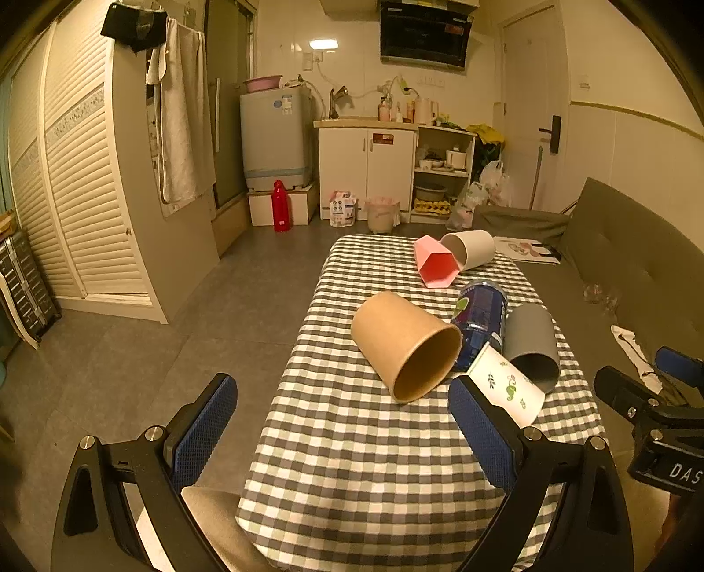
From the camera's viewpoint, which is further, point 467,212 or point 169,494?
point 467,212

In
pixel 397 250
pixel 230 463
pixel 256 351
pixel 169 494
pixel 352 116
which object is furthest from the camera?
pixel 352 116

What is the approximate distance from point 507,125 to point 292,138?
1.743 metres

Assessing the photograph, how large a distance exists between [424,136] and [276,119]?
1.159 m

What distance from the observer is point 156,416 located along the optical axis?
718 mm

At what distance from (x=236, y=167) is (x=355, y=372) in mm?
1969

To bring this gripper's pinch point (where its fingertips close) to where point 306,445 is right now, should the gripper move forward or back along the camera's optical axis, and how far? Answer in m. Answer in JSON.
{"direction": "forward", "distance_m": 0.087}

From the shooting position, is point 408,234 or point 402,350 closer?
point 402,350

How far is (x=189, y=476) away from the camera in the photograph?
62 mm

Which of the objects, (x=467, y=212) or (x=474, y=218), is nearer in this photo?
(x=474, y=218)

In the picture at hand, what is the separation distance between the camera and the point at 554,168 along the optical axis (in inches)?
44.50

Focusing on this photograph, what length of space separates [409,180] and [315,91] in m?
1.152

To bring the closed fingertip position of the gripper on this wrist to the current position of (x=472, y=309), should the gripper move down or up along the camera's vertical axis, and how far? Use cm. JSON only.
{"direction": "up", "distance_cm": 2.5}

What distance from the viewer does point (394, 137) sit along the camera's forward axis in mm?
1680

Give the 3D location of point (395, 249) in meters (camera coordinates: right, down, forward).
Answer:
(0.110, -0.106, 0.537)

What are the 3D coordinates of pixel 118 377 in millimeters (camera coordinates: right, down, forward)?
(-939, 322, 818)

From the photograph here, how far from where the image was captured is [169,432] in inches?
2.58

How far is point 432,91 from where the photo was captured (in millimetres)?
1696

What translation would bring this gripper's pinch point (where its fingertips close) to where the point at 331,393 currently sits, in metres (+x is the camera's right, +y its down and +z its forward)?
(-0.010, 0.059, 0.134)

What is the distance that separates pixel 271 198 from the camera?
1.889 m

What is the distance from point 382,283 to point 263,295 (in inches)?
38.29

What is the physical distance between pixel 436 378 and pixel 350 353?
0.102m

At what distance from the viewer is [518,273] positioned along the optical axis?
46.8 cm

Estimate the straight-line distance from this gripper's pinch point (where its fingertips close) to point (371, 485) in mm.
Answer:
132

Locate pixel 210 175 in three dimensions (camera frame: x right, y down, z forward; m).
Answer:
(-0.749, -0.720, 1.300)

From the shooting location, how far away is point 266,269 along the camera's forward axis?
149.6 cm

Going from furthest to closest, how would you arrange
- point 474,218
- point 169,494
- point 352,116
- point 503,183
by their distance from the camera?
point 352,116 → point 503,183 → point 474,218 → point 169,494
